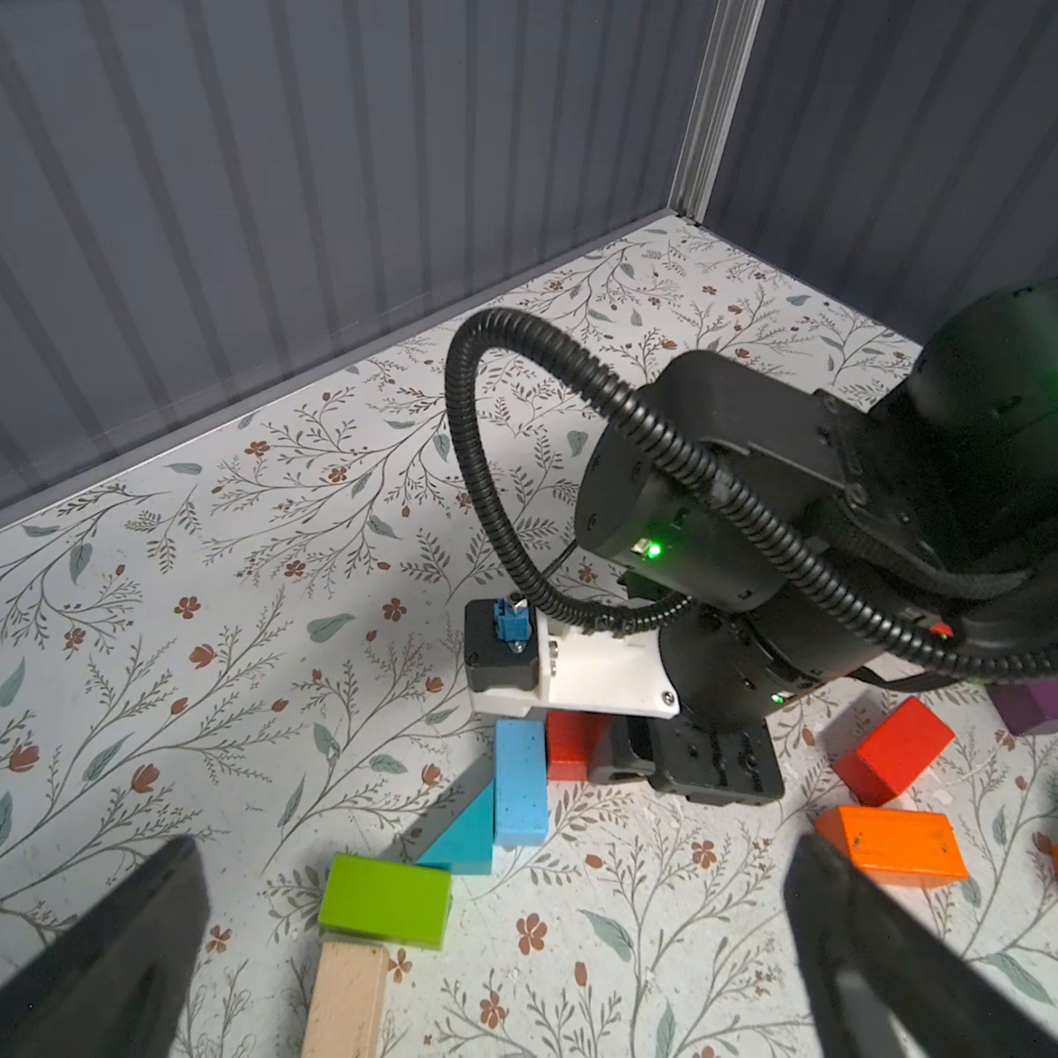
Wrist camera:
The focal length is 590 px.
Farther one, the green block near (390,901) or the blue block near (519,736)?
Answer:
Farther: the blue block
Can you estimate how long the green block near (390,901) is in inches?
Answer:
It's 2.3 in long.
